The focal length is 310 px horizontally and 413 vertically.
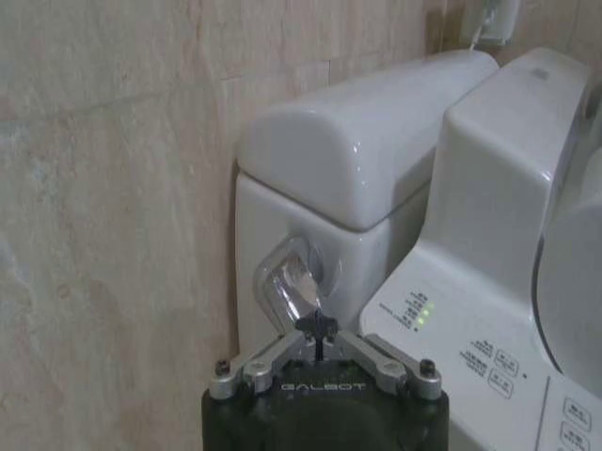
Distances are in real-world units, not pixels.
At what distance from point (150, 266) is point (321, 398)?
22.2 cm

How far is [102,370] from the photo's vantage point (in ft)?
0.86

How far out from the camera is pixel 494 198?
183 millimetres

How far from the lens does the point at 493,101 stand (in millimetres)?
223

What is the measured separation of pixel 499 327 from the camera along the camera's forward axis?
17.3 centimetres

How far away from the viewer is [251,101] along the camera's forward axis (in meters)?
0.34

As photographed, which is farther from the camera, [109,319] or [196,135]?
[196,135]

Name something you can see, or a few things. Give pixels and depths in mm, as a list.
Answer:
- chrome flush lever [290,284]: 222 mm

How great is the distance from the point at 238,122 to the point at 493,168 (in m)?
0.24

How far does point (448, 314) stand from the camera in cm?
17.6

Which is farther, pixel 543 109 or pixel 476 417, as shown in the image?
pixel 543 109

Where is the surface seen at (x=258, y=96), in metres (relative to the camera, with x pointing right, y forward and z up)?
(-0.053, 0.344, 0.113)

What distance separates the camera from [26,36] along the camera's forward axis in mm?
193

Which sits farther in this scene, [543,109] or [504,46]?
[504,46]

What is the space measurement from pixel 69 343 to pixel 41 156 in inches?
4.33

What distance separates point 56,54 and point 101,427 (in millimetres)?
231

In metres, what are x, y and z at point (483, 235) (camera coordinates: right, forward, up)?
(0.112, 0.190, -0.003)

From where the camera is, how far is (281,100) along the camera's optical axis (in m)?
0.37
